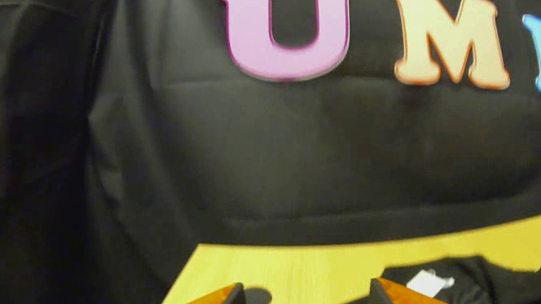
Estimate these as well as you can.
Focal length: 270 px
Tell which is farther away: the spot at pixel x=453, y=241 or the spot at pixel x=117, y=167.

The spot at pixel x=117, y=167, by depth.

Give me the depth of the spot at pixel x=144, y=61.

Around 54.9 centimeters.

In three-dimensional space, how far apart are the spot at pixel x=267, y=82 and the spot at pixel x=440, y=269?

That's roughly 49.5 centimeters.

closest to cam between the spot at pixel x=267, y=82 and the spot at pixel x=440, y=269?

The spot at pixel x=440, y=269.

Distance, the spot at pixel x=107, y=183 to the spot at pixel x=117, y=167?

Around 5.3 centimeters.

